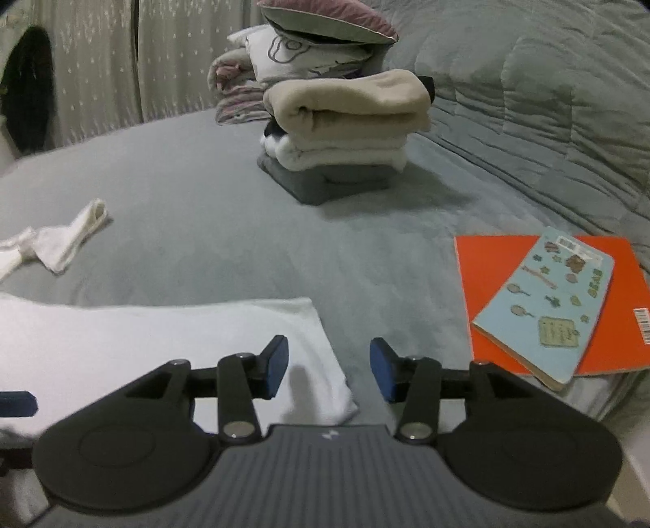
**Hey, which is nearer the camera, the point at (166, 350) or the point at (503, 175)?**
the point at (166, 350)

**How much farther from the camera is the point at (509, 133) than the point at (402, 325)?**
about 19cm

**Depth estimate for the point at (358, 159), please.**
about 36cm

**distance from camera to the point at (495, 132)?**
about 42cm

**Estimate the distance between the camera and the point at (502, 191).**
about 37cm

**distance the point at (166, 350) and the point at (495, 132)**
about 55cm

